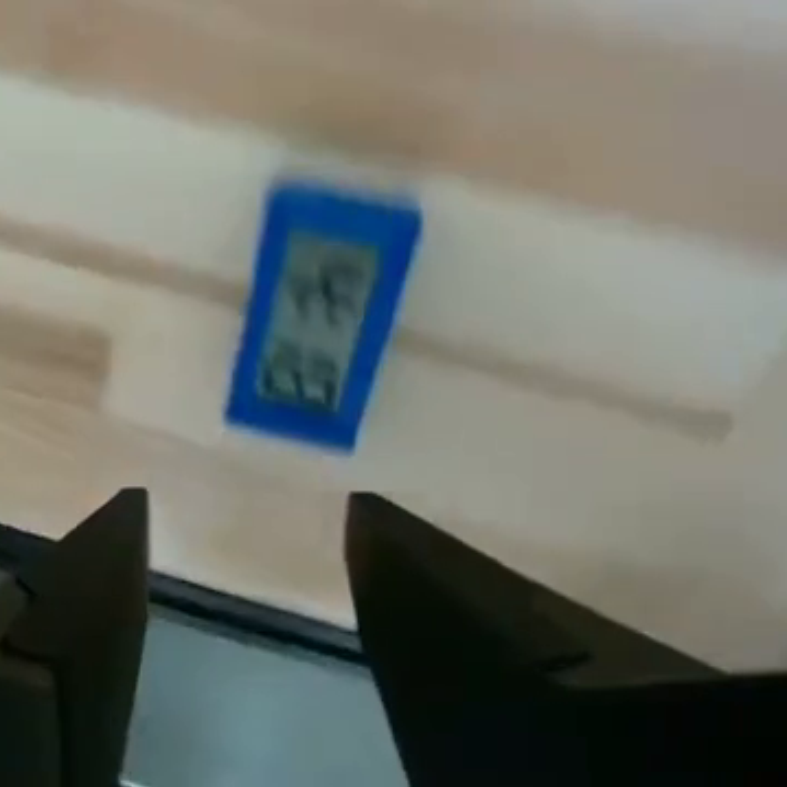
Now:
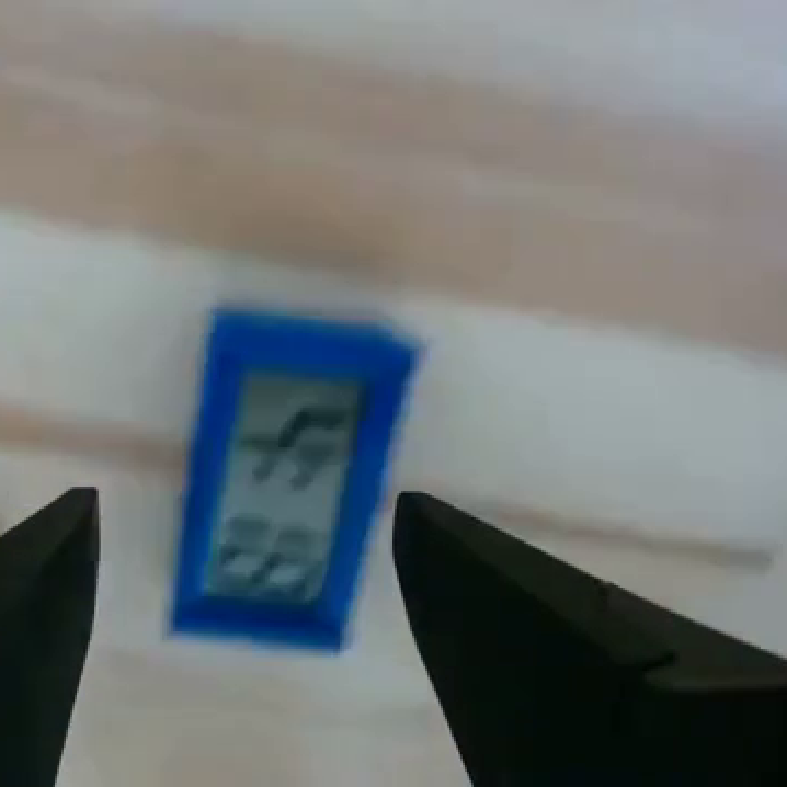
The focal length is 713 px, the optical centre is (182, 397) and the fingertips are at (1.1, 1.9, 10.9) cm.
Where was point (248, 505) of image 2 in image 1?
[289, 335]
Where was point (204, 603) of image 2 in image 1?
[254, 407]
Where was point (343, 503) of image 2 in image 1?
[359, 339]
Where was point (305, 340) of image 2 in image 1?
[338, 211]
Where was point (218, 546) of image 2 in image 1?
[266, 365]
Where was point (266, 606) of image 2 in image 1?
[297, 409]
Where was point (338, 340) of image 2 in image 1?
[363, 214]
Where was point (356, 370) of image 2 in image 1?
[374, 238]
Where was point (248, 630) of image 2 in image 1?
[285, 430]
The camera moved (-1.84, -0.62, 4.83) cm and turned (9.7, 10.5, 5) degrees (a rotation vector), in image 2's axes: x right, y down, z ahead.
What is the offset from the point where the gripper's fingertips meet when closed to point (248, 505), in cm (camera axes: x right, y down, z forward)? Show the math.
In image 1: (289, 335)
Lens distortion: small
Corrected for the turn = (289, 335) rotated by (-9.7, -10.5, -5) degrees = (157, 453)
Shift in x = 157 - 248 = -91 px
Pixels from centre = 157 - 182 = -25 px
Depth = (focal length × move right - pixels from centre × move ahead) / shift = (713 × (-1.84) - (-25) × 4.83) / (-91) = (-1311.92 - (-120.75)) / (-91) = -1191.17 / (-91) = 13.1 cm
Right of the camera = (x - centre x) × depth / focal length = (248 - 182) × 13.1 / 713 = 1.2 cm
Down from the camera = (y - centre y) × depth / focal length = (505 - 397) × 13.1 / 713 = 2.0 cm
Offset = (right, down, depth) - fingertips = (1.2, 2.0, 13.1) - (1.1, 1.9, 10.9) = (0.1, 0.1, 2.2) cm
Between the fingers? no
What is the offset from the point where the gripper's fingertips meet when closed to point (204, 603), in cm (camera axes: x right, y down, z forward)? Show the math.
In image 1: (254, 407)
Lens distortion: small
Corrected for the turn = (254, 407) rotated by (-9.7, -10.5, -5) degrees = (129, 529)
Shift in x = 129 - 204 = -75 px
Pixels from centre = 129 - 182 = -53 px
Depth = (focal length × move right - pixels from centre × move ahead) / shift = (713 × (-1.84) - (-53) × 4.83) / (-75) = (-1311.92 - (-255.99)) / (-75) = -1055.93 / (-75) = 14.1 cm
Right of the camera = (x - centre x) × depth / focal length = (204 - 182) × 14.1 / 713 = 0.4 cm
Down from the camera = (y - centre y) × depth / focal length = (603 - 397) × 14.1 / 713 = 4.1 cm
Offset = (right, down, depth) - fingertips = (0.4, 4.1, 14.1) - (1.1, 1.9, 10.9) = (-0.7, 2.2, 3.2) cm
Between the fingers? no
